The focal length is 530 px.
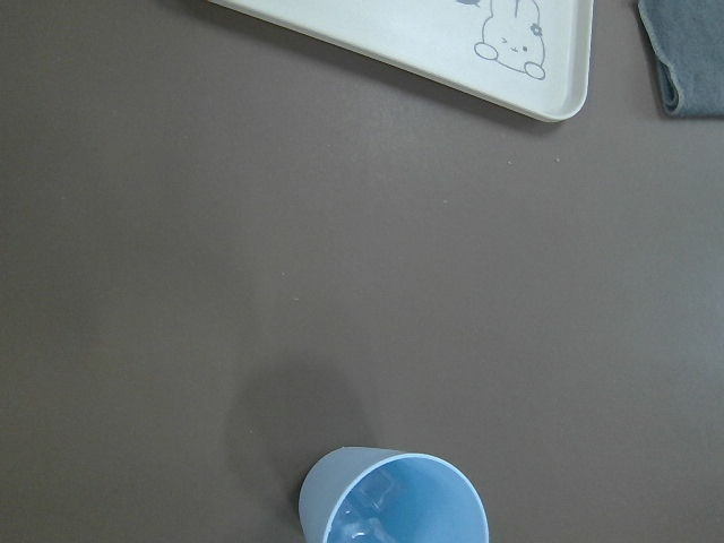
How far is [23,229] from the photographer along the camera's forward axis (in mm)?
259

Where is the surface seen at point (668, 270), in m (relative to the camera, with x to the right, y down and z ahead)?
(0.234, -0.003, 0.403)

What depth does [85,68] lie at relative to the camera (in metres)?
0.280

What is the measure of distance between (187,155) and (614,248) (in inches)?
11.91

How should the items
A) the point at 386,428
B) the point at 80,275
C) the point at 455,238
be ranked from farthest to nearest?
the point at 455,238
the point at 386,428
the point at 80,275

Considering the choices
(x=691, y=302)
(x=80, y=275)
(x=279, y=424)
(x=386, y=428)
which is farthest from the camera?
(x=691, y=302)

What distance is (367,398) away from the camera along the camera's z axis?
1.009 feet

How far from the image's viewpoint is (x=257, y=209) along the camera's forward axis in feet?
0.987

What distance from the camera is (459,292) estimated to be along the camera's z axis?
338 millimetres

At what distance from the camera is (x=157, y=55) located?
0.964ft

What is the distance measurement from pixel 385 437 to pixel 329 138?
7.17 inches

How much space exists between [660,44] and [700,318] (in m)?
0.223

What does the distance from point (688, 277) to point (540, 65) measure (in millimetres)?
201

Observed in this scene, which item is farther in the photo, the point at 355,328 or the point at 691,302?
the point at 691,302

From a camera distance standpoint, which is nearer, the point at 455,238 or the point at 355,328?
the point at 355,328

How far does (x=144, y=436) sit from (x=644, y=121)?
419 millimetres

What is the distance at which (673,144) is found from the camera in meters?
0.424

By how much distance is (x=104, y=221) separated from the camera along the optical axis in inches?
10.74

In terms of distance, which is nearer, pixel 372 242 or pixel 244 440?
pixel 244 440

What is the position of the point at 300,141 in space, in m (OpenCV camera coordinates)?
(-0.037, -0.080, 0.316)

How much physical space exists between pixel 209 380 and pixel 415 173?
17.8 centimetres

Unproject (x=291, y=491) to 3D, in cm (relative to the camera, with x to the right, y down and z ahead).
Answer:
(-3.9, 11.8, 28.6)

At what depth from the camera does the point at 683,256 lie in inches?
16.18
